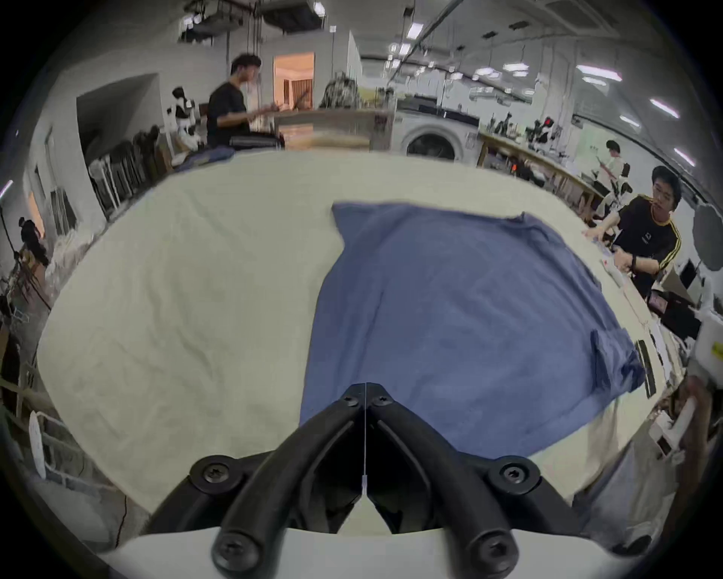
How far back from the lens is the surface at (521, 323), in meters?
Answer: ~0.258 m
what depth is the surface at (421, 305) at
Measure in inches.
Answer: ~10.5 in
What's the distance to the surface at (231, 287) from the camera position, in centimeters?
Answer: ~25.6 cm
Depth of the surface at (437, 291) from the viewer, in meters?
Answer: ~0.285 m
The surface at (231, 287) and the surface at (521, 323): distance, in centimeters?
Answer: ~41.6 cm
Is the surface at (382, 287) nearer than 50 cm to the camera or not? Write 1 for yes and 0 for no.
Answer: 1
